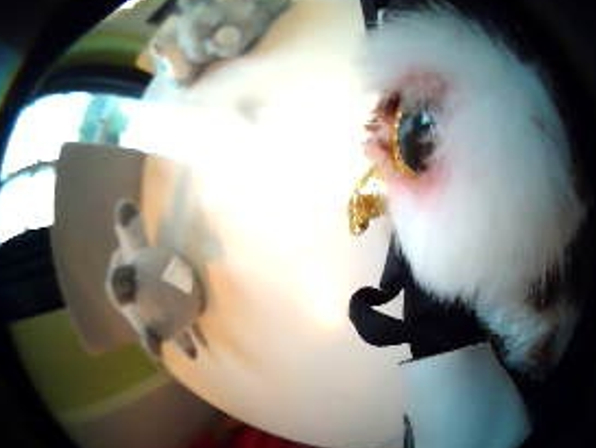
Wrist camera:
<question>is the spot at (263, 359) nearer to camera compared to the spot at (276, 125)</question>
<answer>no</answer>
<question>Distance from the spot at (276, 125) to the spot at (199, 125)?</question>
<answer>about 78mm</answer>
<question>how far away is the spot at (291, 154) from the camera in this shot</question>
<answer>about 80mm</answer>
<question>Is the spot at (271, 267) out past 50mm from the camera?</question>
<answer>yes</answer>
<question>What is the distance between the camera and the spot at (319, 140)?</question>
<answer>about 74mm</answer>
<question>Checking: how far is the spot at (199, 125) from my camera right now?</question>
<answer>about 110mm</answer>
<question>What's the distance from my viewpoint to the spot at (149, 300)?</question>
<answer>about 77mm</answer>
